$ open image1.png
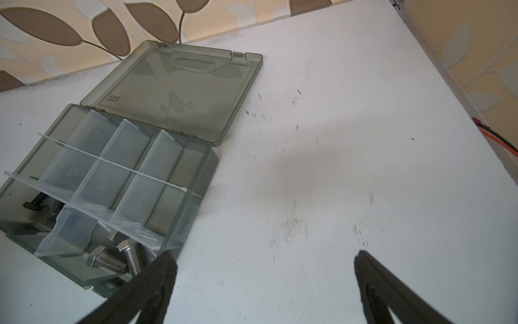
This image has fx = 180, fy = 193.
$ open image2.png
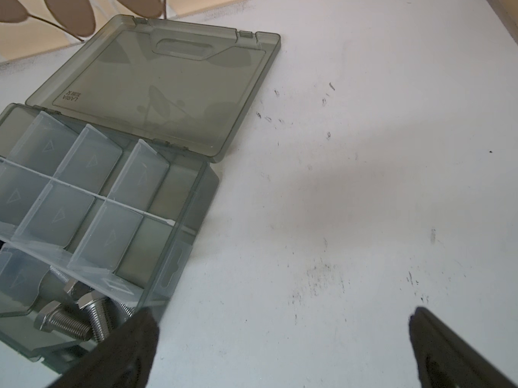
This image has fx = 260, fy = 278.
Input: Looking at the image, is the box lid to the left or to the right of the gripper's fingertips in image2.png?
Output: Left
